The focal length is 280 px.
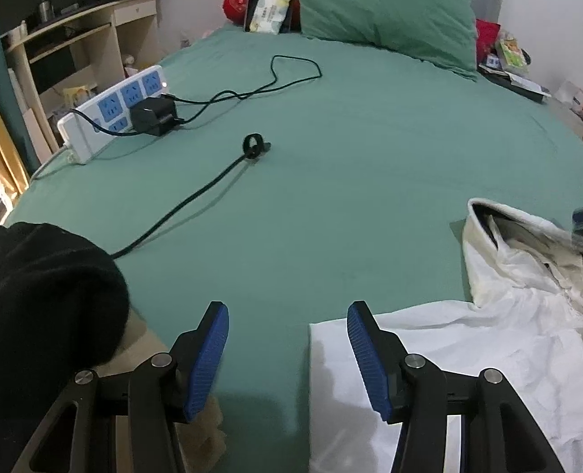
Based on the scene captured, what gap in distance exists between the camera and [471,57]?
0.623 metres

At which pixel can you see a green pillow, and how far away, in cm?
(386, 26), 63.8 cm

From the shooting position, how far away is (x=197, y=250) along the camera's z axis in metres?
0.207

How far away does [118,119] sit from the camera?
0.300 meters

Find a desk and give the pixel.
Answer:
(79, 44)

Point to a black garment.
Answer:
(21, 323)

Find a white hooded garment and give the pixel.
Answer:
(516, 345)

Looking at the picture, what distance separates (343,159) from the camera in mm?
289

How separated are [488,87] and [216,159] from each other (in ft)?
3.005

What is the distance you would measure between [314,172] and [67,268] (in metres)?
0.233

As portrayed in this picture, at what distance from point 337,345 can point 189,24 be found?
5.674 ft

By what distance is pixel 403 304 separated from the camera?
0.185 metres

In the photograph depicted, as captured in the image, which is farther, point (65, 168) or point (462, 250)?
point (65, 168)

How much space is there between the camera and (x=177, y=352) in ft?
0.252

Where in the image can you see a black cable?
(197, 195)

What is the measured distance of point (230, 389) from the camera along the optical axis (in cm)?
14.5

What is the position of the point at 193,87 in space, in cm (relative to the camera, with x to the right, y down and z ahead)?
(-17.1, -26.2, 41.8)

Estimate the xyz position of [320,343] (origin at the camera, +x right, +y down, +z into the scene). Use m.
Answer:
(0.018, 0.068, 0.165)

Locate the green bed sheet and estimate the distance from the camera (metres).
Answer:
(359,156), 0.295 metres

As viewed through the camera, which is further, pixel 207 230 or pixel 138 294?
pixel 207 230

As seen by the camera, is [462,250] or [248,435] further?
[462,250]

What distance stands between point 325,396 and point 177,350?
106 millimetres

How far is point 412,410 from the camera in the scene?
5.5 cm
